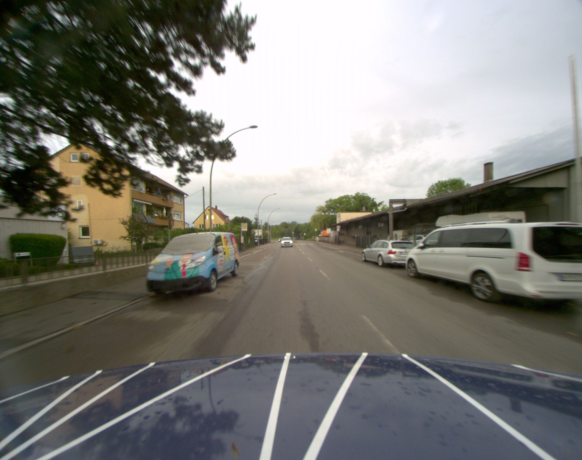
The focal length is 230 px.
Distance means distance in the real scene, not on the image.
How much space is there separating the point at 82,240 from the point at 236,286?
26460mm

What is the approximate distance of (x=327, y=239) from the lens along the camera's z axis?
54741mm

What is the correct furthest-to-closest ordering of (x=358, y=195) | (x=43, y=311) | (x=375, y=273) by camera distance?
(x=358, y=195) → (x=375, y=273) → (x=43, y=311)

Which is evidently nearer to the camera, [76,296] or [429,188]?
[76,296]

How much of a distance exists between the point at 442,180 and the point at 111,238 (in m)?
54.3

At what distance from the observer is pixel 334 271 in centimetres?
1073

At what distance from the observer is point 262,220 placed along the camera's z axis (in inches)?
2527

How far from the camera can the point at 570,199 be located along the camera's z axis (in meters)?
12.5

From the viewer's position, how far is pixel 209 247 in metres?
7.03

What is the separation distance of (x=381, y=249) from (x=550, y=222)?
9948mm

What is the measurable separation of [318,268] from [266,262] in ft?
15.1

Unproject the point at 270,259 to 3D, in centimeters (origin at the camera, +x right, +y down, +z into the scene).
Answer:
(-159, 226, 1693)

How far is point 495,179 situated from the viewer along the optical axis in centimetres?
1780

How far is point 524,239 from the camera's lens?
4600mm

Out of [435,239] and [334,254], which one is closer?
[435,239]

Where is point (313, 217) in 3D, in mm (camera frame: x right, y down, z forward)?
(7479, -4265, 78104)

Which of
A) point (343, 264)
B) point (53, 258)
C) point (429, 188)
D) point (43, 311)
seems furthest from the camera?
point (429, 188)

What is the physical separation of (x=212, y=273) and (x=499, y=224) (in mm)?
16751

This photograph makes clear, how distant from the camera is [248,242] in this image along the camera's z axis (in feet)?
105

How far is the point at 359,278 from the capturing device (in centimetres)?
894

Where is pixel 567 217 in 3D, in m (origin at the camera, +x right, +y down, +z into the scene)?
(15.14, -0.68, 12.64)

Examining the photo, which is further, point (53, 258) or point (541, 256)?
point (53, 258)

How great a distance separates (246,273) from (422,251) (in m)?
7.30
